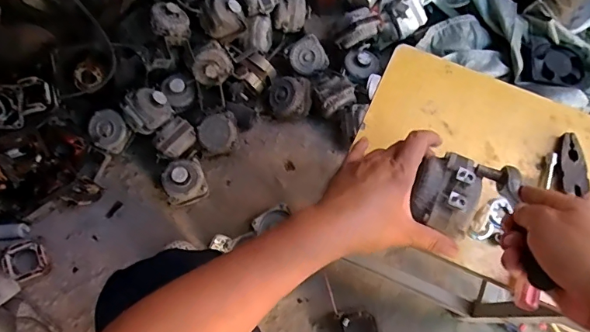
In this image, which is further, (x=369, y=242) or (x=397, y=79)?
(x=397, y=79)

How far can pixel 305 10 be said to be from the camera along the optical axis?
3.257 feet

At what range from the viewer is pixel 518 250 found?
0.338 metres

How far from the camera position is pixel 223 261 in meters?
0.368

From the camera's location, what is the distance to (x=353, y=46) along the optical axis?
983 millimetres

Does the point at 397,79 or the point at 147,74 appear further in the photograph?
the point at 147,74

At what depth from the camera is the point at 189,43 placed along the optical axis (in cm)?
93.5

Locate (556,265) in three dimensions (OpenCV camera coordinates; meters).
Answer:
(0.174, 0.066, 0.298)

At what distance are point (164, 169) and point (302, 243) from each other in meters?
0.579

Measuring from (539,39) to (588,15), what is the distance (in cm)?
17.0

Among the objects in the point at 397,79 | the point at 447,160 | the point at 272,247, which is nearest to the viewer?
the point at 272,247

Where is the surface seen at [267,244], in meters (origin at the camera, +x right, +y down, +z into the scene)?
(-0.023, 0.065, 0.370)

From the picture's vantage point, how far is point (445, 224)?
41.5 cm

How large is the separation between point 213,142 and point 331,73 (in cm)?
32.0

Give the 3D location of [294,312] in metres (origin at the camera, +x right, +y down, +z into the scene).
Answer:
(-0.001, 0.286, 0.871)

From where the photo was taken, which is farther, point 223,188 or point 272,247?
point 223,188

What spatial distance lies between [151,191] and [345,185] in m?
0.634

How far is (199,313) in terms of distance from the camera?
35.2 cm

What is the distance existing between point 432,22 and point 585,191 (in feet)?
2.045

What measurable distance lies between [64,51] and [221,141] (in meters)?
0.343

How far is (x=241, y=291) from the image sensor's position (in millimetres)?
362

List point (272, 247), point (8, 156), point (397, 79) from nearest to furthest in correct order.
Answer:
point (272, 247) → point (397, 79) → point (8, 156)

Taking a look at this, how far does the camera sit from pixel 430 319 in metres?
0.880
